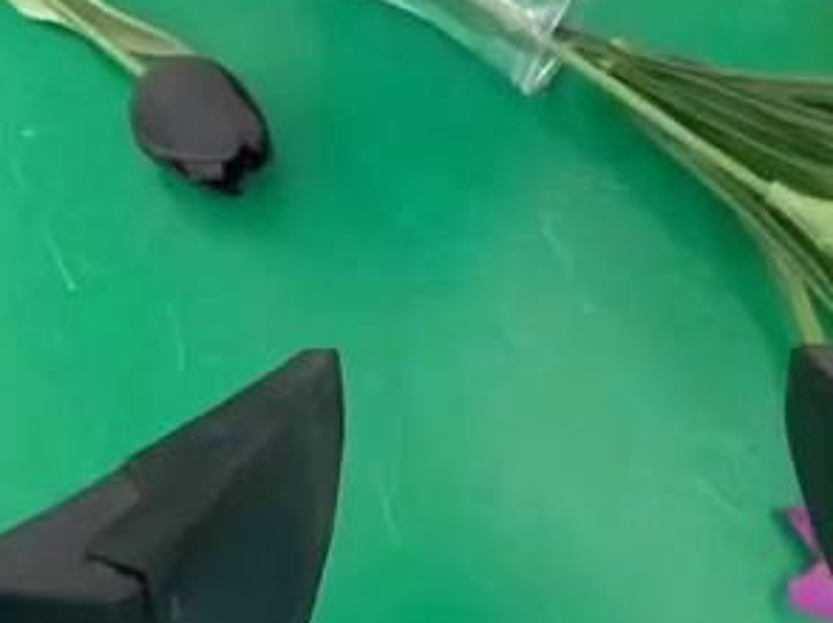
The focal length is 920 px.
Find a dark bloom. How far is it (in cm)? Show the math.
Pixel: (194, 120)
Edge pixels: (143, 77), (256, 168)
Size in the image = sqrt((256 - 143)^2 + (168 - 77)^2) = 145 px
Real size ≈ 4.2 cm
Distance = focal length * real size / size in the image = 920 * 4.2 / 145 = 26.6 cm
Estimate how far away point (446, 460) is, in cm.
26.4
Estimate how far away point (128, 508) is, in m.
0.068
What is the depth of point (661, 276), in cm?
28.6
